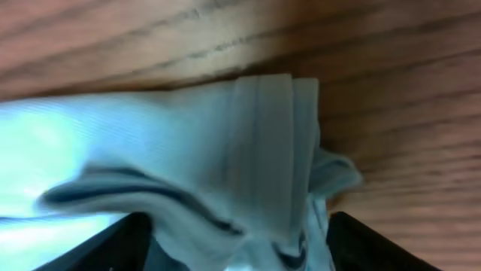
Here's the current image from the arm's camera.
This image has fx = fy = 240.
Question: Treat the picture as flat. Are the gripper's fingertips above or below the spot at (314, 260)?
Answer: above

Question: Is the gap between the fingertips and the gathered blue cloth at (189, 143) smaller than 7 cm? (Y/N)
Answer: Y

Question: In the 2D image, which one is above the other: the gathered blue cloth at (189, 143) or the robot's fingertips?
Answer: the gathered blue cloth at (189, 143)

